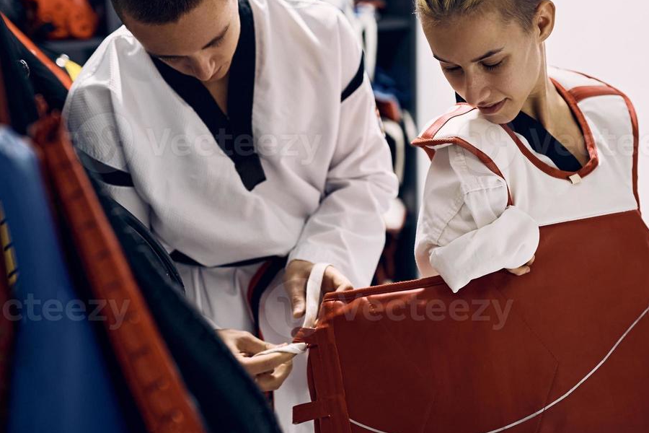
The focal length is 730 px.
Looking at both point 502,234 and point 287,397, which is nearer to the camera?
point 502,234

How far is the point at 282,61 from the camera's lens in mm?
1289

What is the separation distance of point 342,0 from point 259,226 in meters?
1.60

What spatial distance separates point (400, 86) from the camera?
9.58 feet

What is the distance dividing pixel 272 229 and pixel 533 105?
19.5 inches

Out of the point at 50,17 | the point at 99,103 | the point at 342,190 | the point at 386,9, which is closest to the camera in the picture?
the point at 99,103

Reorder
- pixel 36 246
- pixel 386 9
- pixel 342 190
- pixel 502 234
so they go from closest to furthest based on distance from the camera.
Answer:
pixel 36 246 → pixel 502 234 → pixel 342 190 → pixel 386 9

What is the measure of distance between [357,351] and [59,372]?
0.41 metres

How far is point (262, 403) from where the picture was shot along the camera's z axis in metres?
0.73

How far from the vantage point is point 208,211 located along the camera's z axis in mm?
1252

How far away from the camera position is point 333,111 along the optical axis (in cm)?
132

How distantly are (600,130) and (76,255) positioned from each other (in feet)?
2.62

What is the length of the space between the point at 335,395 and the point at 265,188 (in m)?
0.47

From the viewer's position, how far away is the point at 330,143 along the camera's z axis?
133 cm

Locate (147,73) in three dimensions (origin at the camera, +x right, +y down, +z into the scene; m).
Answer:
(-0.30, -0.24, 1.22)

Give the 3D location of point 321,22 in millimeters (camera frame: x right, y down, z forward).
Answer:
(-4, -352, 1309)

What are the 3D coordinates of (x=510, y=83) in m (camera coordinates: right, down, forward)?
(0.25, -0.18, 0.97)

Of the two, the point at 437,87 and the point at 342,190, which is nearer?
the point at 342,190

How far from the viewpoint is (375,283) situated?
2.49 metres

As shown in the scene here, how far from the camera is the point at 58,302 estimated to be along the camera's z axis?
61 cm

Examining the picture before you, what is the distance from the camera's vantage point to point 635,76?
1.66 m

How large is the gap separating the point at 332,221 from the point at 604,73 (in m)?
0.87

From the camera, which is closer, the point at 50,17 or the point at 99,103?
the point at 99,103
